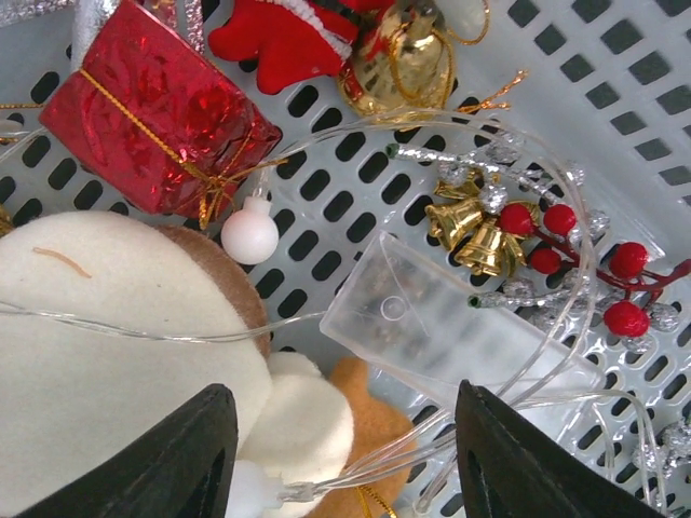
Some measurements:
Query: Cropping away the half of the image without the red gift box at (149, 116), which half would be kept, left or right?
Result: left
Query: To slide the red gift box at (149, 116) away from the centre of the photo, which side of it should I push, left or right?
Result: right
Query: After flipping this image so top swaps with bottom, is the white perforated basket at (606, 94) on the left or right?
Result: right
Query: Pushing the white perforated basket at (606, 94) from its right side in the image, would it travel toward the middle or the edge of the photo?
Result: the middle
